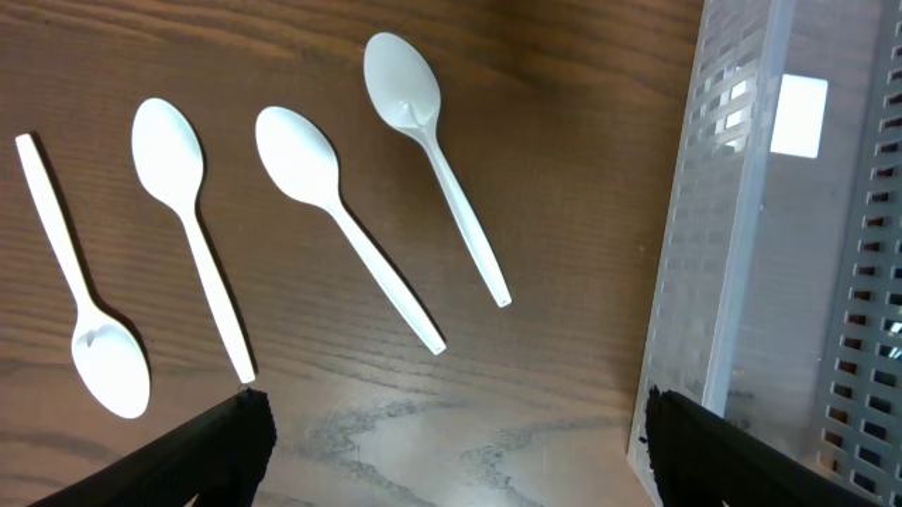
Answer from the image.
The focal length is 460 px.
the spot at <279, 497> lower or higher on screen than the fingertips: Lower.
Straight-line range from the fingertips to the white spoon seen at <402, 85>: 8.2 in.
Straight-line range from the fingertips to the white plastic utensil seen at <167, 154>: 9.6 in.
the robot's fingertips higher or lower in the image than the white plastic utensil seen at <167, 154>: Lower.
